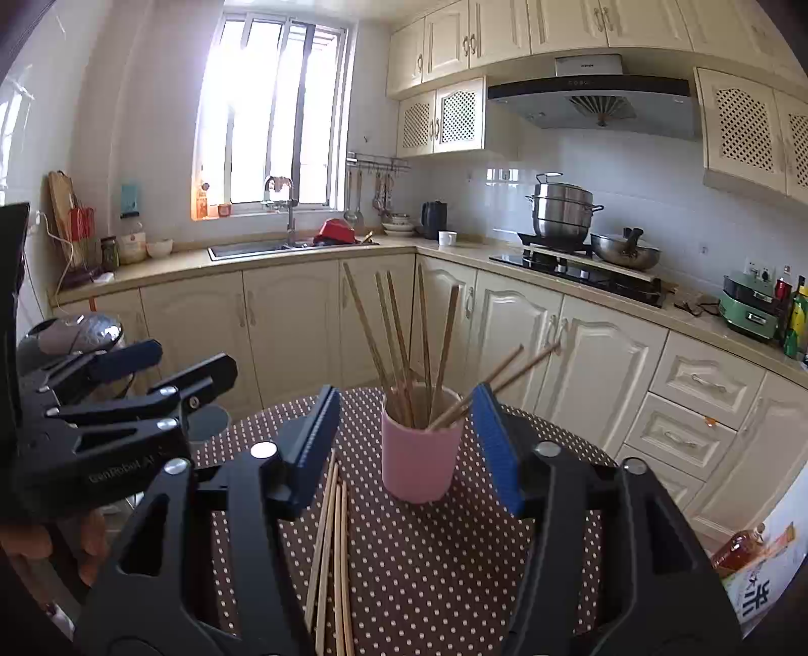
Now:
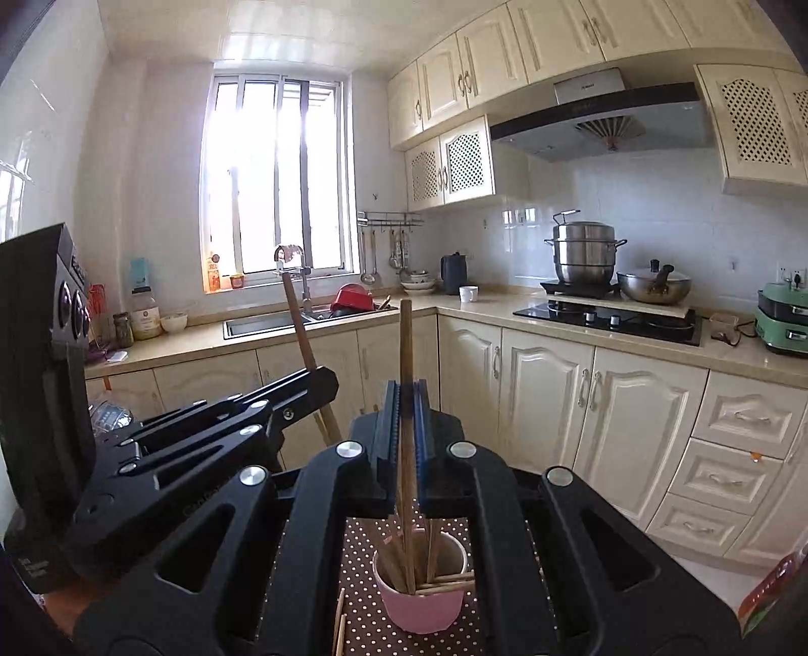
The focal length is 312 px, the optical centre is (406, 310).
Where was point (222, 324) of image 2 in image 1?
[207, 250]
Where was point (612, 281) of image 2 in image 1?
[586, 242]
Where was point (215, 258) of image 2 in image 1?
[205, 186]
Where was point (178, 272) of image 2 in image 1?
[167, 198]
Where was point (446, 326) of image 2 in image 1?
[423, 264]
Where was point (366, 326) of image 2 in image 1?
[348, 256]
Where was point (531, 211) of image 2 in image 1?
[514, 171]
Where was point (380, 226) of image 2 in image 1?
[367, 168]
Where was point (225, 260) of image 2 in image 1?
[215, 189]
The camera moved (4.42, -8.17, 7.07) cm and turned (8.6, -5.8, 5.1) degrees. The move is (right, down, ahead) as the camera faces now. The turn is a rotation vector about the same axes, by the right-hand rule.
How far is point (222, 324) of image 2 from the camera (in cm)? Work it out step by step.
Match in image 1: (207, 250)
Lens distortion: too large to triangulate
Depth by eye ~ 133.8 cm
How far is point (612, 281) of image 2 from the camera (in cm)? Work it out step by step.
Match in image 1: (586, 242)
Lens distortion: too large to triangulate
Depth by eye ~ 112.9 cm
